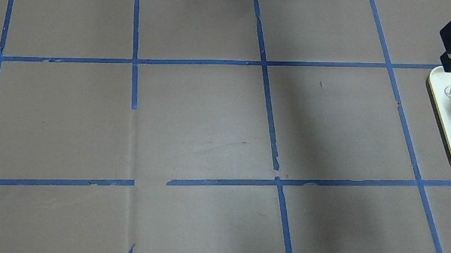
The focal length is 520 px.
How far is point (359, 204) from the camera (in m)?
0.856
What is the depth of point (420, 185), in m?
0.871
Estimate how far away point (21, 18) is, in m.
1.004
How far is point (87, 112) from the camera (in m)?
0.914
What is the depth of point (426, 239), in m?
0.829
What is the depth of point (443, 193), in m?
0.868
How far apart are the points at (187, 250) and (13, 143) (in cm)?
33.8
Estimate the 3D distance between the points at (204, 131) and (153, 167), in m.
0.109
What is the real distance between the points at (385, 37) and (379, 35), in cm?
1.2
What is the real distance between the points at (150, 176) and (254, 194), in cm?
17.0
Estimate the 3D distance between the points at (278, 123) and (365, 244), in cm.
24.1
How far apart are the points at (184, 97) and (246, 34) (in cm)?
19.1
